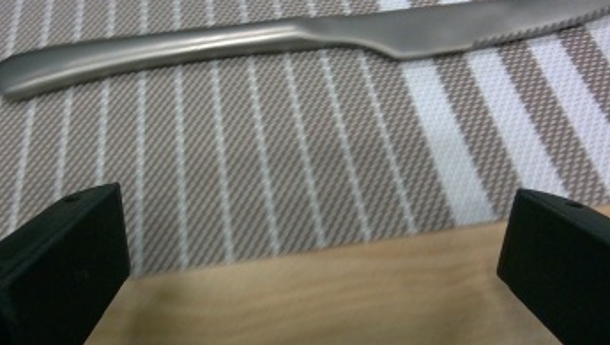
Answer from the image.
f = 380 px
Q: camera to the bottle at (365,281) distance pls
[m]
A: bottle not found
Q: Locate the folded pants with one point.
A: folded pants not visible
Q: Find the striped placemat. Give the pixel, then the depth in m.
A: (257,179), 0.116 m
